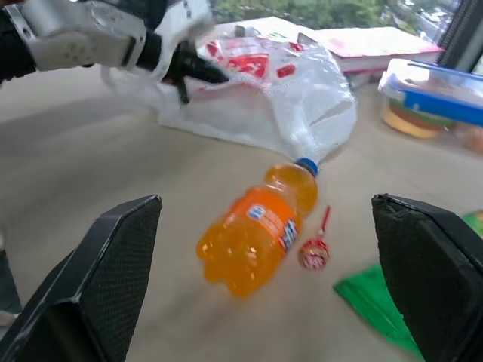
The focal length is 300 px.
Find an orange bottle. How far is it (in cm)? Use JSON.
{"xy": [242, 249], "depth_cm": 21.3}
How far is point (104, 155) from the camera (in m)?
0.35
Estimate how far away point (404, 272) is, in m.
0.08
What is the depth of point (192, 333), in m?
0.20
